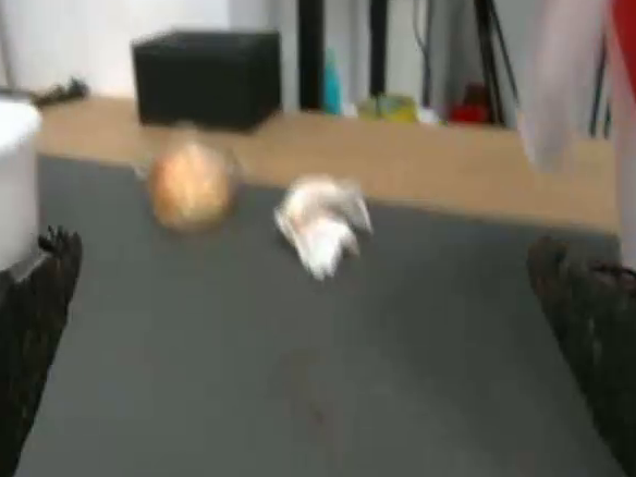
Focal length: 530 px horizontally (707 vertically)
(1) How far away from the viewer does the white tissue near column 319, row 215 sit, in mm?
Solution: approximately 481 millimeters
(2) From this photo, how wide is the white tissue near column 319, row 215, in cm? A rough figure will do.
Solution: approximately 8 centimeters
